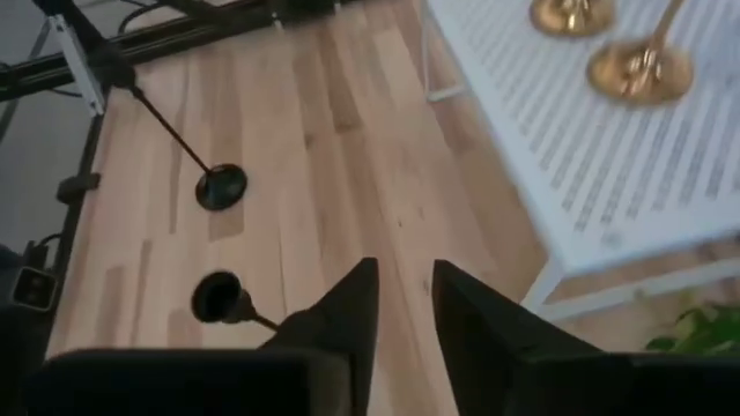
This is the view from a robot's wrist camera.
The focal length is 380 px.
**If I'm looking through this camera, how far away is pixel <363, 384>? [centimetres] Roughly is fine. Answer in a sentence.**
The distance between the lens and pixel <363, 384> is 8 cm.

**If I'm looking through this camera, how far away is pixel <52, 130>? [centimetres] Roughly is fine. Answer in a sentence.**
The distance between the lens and pixel <52, 130> is 59 cm.

**If I'm looking through this camera, how far away is pixel <197, 74>? [centimetres] Roughly is fine. Answer in a sentence.**
The distance between the lens and pixel <197, 74> is 61 cm.

**If I'm looking through this camera, how far away is pixel <604, 134>? [centimetres] Roughly is fine. Answer in a sentence.**
The distance between the lens and pixel <604, 134> is 25 cm.

**If I'm looking through this camera, how far away is pixel <187, 240>? [centimetres] Roughly is fine. Answer in a sentence.**
The distance between the lens and pixel <187, 240> is 45 cm.

**If I'm looking through this camera, how far away is pixel <297, 26>? [centimetres] Roughly is fine. Answer in a sentence.**
The distance between the lens and pixel <297, 26> is 63 cm.

**depth from camera for pixel <305, 162>
[centimetres] Roughly is fine. Answer in a sentence.**
The distance between the lens and pixel <305, 162> is 48 cm.

**Kindly provide the distance between pixel <305, 162> and pixel <297, 26>. [centimetres] Roughly is fine. Answer in a sentence.**
The actual distance between pixel <305, 162> and pixel <297, 26> is close to 29 cm.

